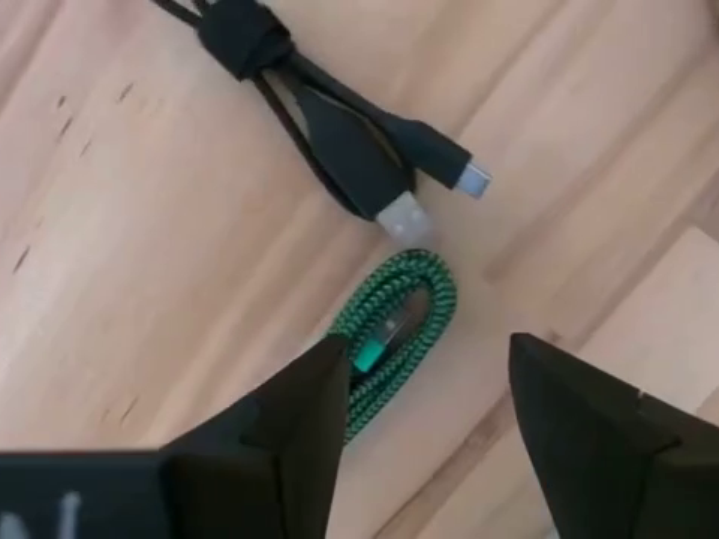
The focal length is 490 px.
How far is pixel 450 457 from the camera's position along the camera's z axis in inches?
6.20

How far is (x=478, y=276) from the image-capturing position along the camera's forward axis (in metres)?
0.148

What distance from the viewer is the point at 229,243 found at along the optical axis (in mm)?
154

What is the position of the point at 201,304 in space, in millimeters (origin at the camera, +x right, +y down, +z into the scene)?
(-50, 11, 158)

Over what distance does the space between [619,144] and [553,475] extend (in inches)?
4.01

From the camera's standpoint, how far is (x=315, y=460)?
2.99 inches

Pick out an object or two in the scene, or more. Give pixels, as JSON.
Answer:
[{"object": "black bundled cable", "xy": [310, 111]}]

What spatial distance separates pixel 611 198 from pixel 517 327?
4.8cm

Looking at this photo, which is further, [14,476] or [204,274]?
[204,274]

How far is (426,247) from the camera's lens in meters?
0.149

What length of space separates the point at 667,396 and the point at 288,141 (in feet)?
0.472

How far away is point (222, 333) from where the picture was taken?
0.520 ft

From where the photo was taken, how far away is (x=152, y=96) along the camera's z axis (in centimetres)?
15.0

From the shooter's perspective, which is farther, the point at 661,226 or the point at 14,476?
the point at 661,226

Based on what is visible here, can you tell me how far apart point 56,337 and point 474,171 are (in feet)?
0.469

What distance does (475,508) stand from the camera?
0.159 meters

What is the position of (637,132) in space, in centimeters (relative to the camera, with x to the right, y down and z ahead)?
(8.2, -4.1, 13.8)

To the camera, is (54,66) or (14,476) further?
(54,66)
